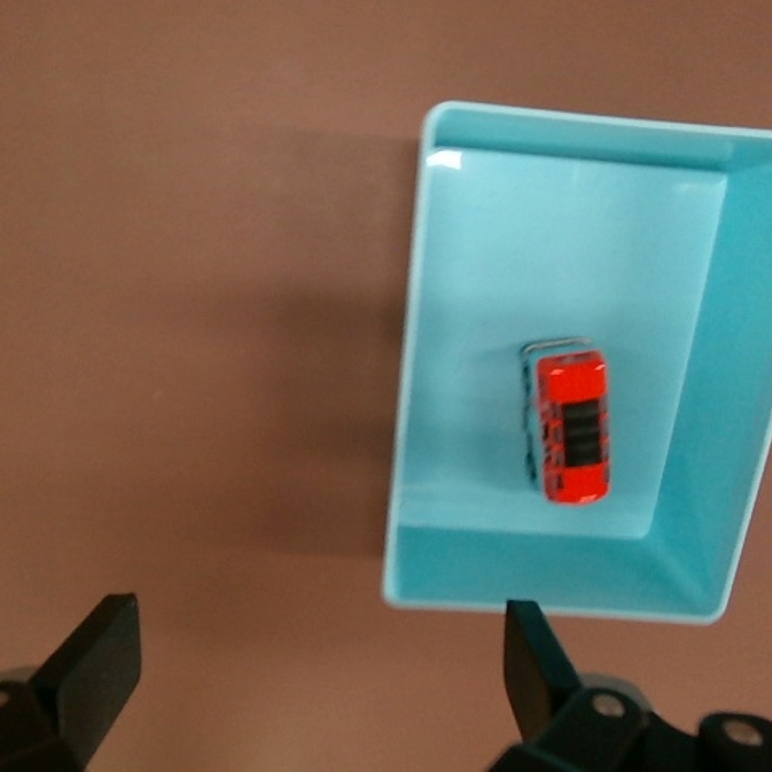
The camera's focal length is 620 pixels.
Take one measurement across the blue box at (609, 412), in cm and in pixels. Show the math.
Real size ≈ 31.9 cm
Endpoints: (591, 614), (636, 121)
Apparent size = sqrt((636 - 591)^2 + (614 - 121)^2) = 495 px
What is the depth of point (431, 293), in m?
0.470
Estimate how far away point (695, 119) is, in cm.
43.8
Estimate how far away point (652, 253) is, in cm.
46.4
